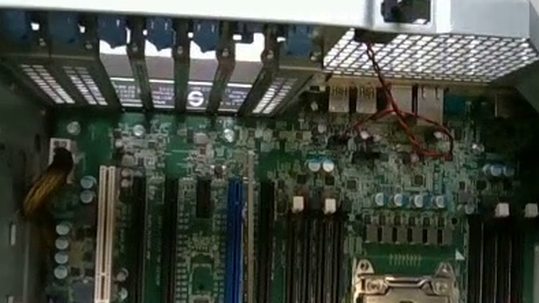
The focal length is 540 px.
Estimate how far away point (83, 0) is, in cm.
19.8
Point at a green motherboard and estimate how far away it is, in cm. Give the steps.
Pixel: (250, 220)
Edges: (55, 261), (467, 268)
Size in pixels = sqrt((467 - 55)**2 + (268 - 261)**2) = 412 px
Physical size ~ 27.4 cm
Distance from the camera = focal length * physical size / size in pixels = 540 * 27.4 / 412 = 35.9 cm
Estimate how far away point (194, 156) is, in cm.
35.4
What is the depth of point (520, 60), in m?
0.286
